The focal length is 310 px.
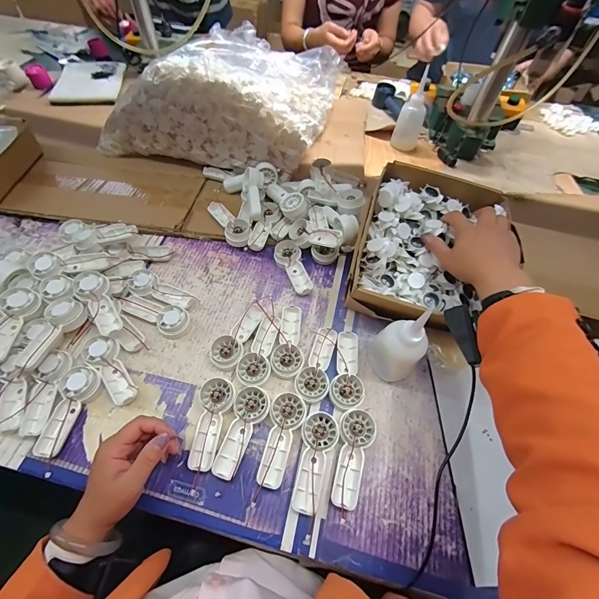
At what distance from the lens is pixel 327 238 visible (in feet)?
1.739

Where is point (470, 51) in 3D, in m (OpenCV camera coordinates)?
(0.540, -0.782, 0.983)

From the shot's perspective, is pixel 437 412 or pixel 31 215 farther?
pixel 31 215

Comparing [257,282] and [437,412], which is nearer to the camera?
[437,412]

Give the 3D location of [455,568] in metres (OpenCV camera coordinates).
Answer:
(0.170, 0.292, 0.338)

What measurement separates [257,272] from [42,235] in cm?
41.0

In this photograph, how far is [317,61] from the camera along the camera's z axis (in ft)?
2.639

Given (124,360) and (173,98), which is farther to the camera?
(173,98)

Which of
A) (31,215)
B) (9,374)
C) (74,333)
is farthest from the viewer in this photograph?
(31,215)

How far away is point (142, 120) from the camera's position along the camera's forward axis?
63.0 centimetres

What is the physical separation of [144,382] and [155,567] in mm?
210

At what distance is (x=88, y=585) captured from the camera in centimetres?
30.9

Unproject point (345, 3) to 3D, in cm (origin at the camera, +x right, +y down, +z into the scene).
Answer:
(15.8, -102.5, 107.8)

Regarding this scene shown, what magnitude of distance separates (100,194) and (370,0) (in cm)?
113.0

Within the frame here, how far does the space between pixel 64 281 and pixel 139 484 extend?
0.329 meters

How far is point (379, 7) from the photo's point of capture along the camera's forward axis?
1097 millimetres

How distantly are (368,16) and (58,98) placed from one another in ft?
3.414

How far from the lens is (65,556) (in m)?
0.306

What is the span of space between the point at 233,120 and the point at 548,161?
75.9 centimetres

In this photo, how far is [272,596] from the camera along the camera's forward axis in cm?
25.1

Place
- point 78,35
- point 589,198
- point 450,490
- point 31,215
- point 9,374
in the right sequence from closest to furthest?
point 450,490 → point 9,374 → point 31,215 → point 589,198 → point 78,35

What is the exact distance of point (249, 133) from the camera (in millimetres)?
651

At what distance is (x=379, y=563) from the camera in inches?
13.34
